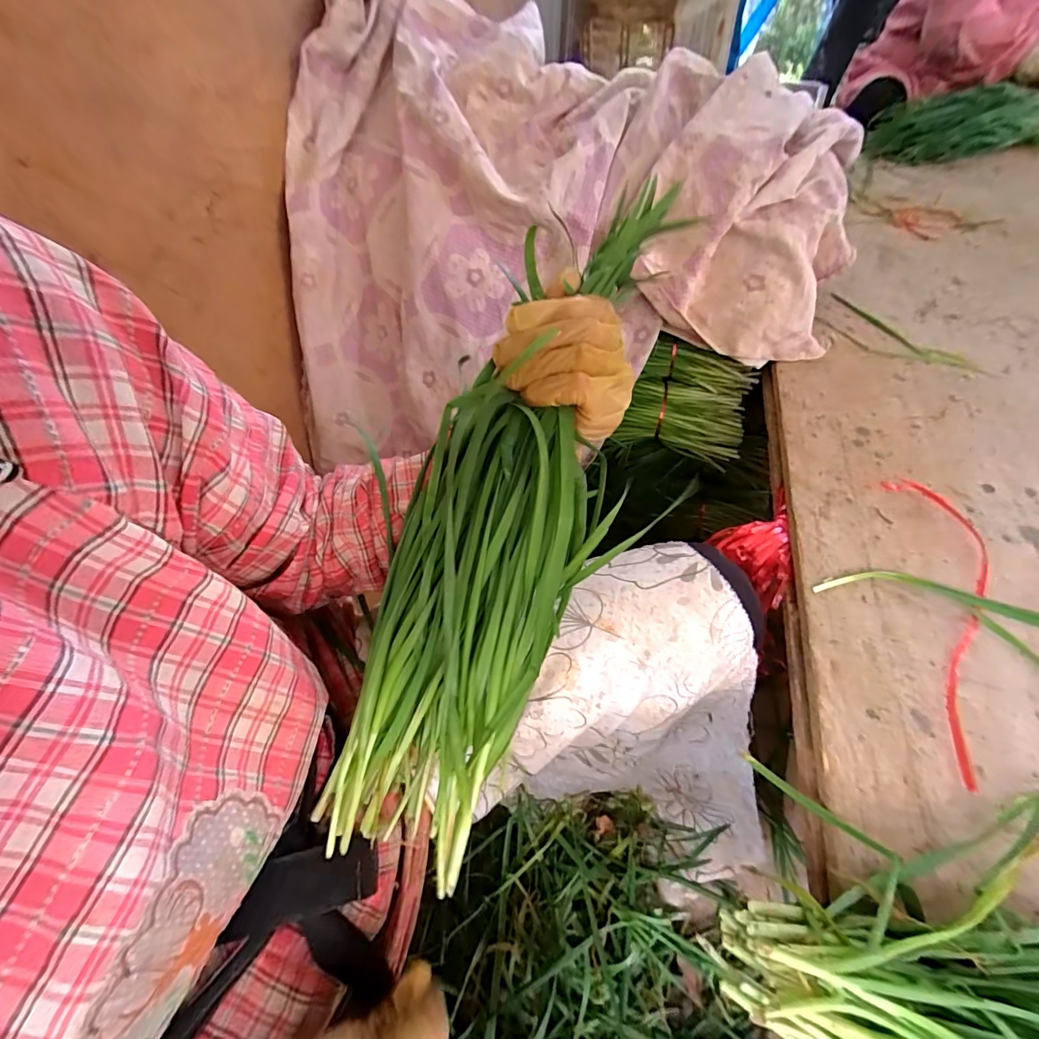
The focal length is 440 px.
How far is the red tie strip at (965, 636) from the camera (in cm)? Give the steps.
Endpoints: (892, 480), (975, 794)
True size ≈ 26.4 cm
Size in pixels = √((975 - 892)² + (794 - 480)²) = 325 px
Depth = focal length · true size / size in pixels = 440 · 26.4 / 325 = 35.7 cm
